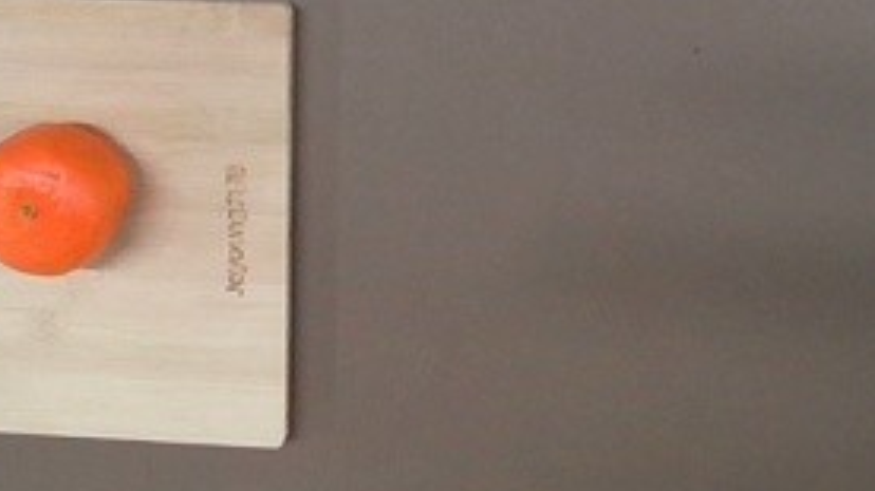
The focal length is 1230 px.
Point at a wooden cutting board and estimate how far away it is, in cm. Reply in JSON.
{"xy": [160, 346], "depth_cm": 65.3}
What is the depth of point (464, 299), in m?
0.653
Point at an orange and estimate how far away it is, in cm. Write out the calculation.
Position in the image: (52, 188)
Edges: (50, 125), (50, 274)
Apparent size = 274 - 125 = 149 px
Real size: about 7.2 cm
Distance = focal length * real size / apparent size = 1230 * 7.2 / 149 = 59.4 cm
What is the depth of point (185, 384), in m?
0.656
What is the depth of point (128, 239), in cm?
64.3
